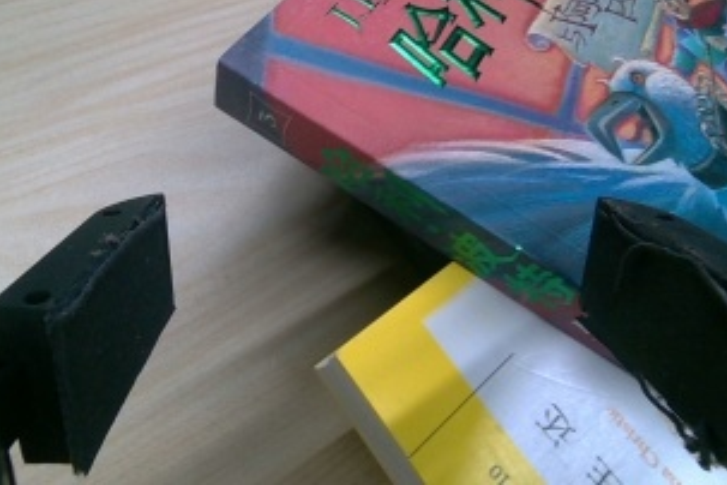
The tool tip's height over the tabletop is 5 cm.
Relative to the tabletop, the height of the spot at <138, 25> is 0 cm.
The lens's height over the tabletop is 15 cm.
